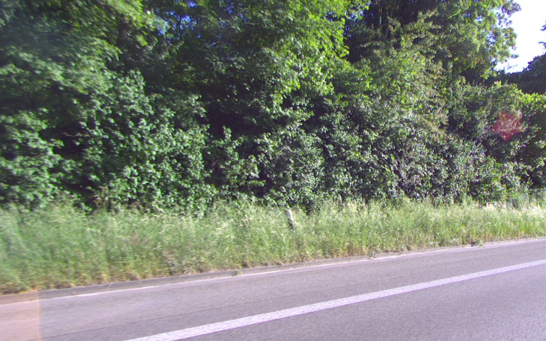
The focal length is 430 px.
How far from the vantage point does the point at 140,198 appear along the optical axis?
1138cm

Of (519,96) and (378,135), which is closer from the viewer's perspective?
(378,135)

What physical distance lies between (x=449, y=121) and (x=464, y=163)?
8.00 ft

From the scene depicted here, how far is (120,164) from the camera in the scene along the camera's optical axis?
11073 millimetres

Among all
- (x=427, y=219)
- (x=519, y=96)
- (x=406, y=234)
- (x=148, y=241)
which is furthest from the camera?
(x=519, y=96)

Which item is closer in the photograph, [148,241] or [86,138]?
[148,241]

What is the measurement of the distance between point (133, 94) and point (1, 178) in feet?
10.7

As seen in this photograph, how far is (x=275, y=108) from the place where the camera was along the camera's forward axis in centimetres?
1353

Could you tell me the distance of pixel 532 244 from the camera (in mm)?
13550

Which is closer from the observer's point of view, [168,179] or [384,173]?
[168,179]

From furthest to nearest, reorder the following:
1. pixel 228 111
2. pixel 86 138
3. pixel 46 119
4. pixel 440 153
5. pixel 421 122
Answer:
pixel 440 153 → pixel 421 122 → pixel 228 111 → pixel 86 138 → pixel 46 119

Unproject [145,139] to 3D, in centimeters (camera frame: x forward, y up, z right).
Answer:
(1116, 73, -313)

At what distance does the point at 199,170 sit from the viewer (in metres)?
11.9

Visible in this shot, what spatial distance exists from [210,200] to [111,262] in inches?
216

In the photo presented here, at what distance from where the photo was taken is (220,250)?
8.80m

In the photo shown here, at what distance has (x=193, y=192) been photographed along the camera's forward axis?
39.2ft

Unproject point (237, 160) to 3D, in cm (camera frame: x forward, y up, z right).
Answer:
(1336, 28, -107)

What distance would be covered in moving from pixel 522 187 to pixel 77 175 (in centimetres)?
2290

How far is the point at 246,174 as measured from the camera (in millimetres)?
13469

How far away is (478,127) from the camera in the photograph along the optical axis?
66.0 feet

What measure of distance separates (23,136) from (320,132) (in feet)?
28.7

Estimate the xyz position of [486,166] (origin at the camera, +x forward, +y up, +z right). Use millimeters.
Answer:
(20419, 213, 10685)

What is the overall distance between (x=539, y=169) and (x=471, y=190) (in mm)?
8959
